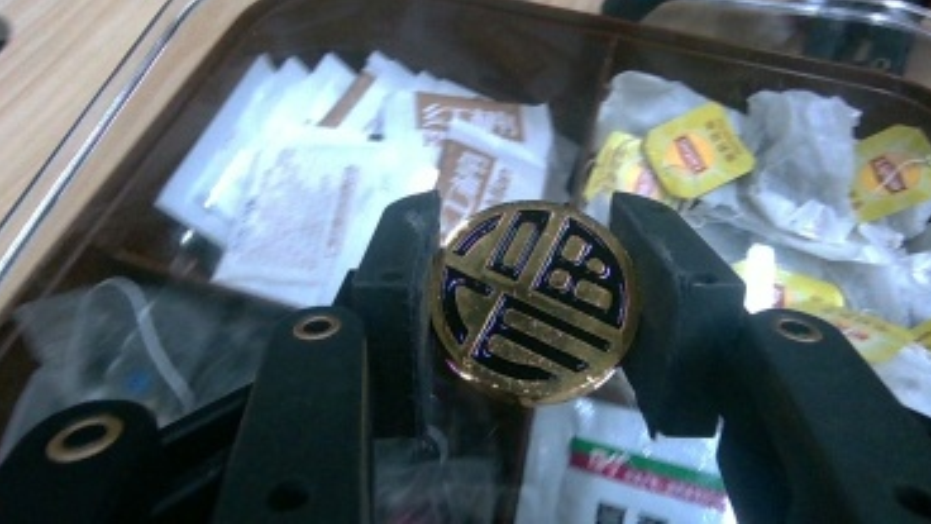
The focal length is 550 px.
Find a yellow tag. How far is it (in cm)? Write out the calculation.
Location: (699, 155)
Opposite edges: (657, 172), (732, 134)
Apparent size = √((732 - 657)² + (172 - 134)²) = 84 px
Real size ≈ 3.0 cm
Depth = focal length × real size / apparent size = 550 × 3.0 / 84 = 19.6 cm
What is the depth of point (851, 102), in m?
0.178
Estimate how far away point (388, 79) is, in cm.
22.3
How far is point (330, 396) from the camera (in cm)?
6.0
